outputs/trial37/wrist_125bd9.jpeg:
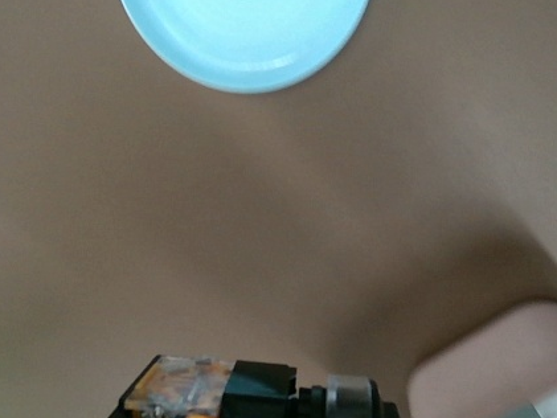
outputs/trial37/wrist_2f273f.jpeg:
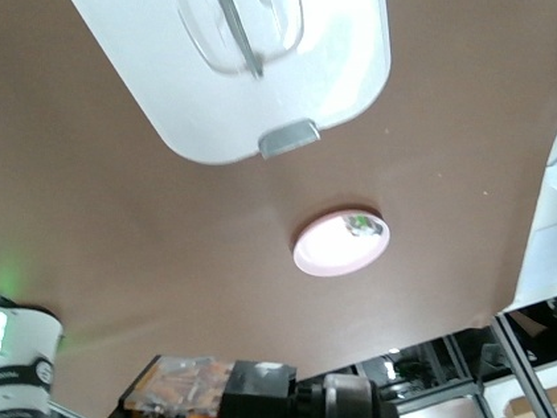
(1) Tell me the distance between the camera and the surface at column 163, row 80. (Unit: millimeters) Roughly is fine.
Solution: Maybe 459 mm.
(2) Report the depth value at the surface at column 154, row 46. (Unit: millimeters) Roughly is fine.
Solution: It's about 434 mm away.
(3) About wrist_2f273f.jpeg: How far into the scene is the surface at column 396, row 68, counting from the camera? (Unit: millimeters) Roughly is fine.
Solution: The depth is 689 mm.
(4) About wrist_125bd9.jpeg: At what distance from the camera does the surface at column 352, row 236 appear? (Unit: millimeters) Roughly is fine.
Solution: I'd estimate 471 mm.
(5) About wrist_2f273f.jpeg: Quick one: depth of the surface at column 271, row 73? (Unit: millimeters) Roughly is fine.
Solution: That's 476 mm.
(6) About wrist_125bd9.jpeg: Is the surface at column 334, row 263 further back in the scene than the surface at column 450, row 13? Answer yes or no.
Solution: yes
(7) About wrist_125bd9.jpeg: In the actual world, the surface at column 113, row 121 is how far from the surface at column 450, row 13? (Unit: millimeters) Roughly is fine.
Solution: Roughly 278 mm in a straight line.
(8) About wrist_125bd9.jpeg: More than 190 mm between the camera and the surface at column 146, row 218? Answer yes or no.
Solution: yes
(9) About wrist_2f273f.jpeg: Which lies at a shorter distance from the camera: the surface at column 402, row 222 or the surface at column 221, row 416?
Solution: The surface at column 221, row 416 is the nearer one.
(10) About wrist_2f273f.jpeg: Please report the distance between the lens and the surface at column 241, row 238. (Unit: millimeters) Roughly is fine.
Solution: Approximately 897 mm.
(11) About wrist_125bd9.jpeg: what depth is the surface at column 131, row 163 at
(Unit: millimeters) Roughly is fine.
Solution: About 448 mm.
